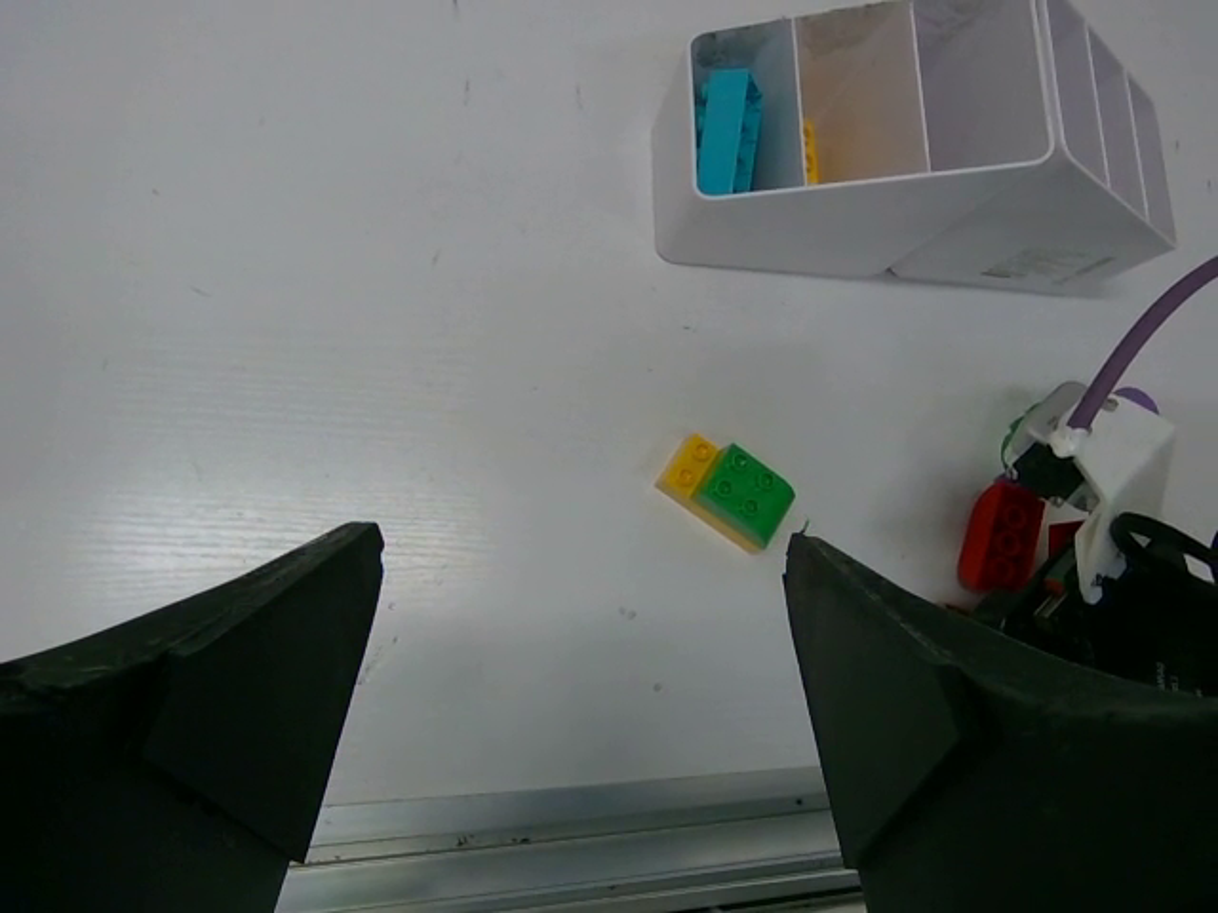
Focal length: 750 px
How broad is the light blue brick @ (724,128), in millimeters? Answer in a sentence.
The estimated width of the light blue brick @ (724,128) is 29 mm.
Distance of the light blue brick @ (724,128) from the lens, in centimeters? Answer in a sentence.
Relative to the camera, the light blue brick @ (724,128) sits at a depth of 36.0 cm.
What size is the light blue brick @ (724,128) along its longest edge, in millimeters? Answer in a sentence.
From one end to the other, the light blue brick @ (724,128) is roughly 60 mm.
